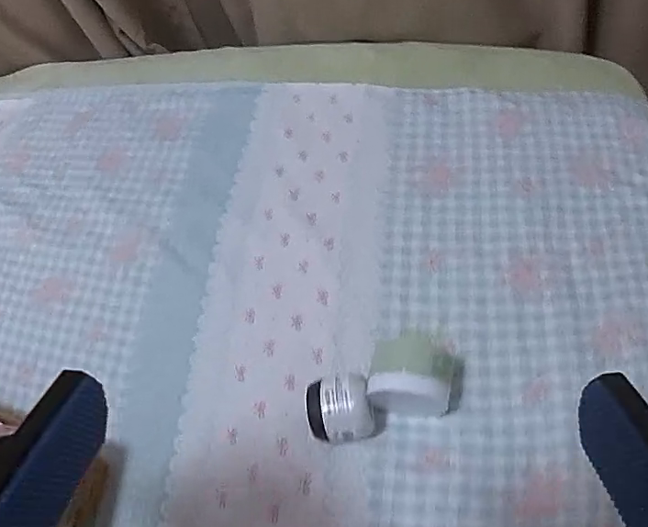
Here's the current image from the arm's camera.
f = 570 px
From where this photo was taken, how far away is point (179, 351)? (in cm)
53.6cm.

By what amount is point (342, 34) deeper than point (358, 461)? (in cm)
34.3cm.

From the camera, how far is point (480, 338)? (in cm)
48.8cm.

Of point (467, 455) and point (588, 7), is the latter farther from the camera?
Yes.

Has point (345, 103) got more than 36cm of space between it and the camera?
Yes.

